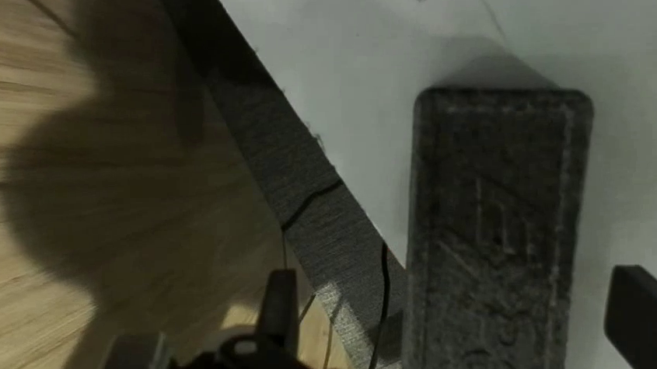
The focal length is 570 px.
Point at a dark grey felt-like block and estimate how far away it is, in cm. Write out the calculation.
Position in the image: (500, 152)
Endpoints: (410, 250), (572, 258)
Size in pixels = √((572 - 410)² + (258 - 250)²) = 162 px
Real size ≈ 4.6 cm
Depth = focal length · real size / size in pixels = 570 · 4.6 / 162 = 16.2 cm
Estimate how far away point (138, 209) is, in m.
0.605
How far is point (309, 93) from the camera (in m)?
0.196
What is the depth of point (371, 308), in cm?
108.2
